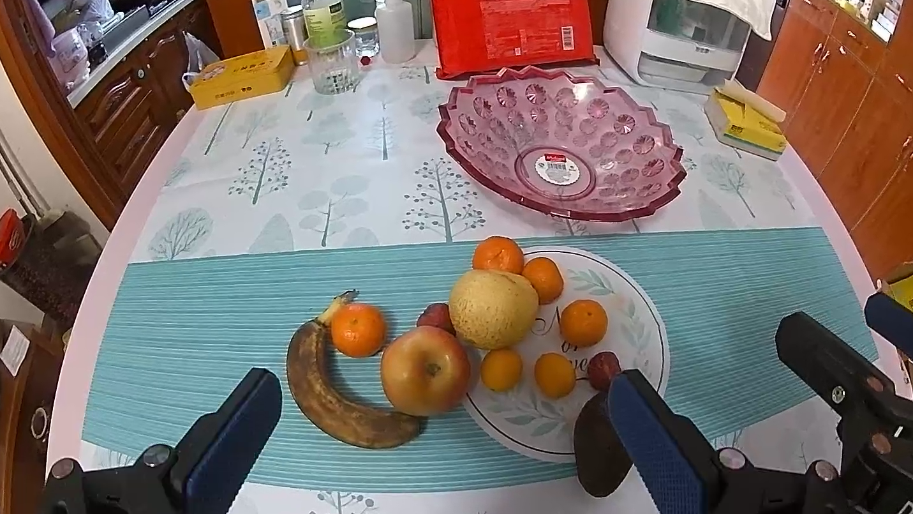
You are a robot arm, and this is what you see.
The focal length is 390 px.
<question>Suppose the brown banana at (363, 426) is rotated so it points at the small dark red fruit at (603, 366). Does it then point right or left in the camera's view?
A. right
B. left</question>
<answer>A</answer>
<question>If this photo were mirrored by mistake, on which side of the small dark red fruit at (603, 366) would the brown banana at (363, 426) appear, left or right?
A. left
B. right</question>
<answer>B</answer>
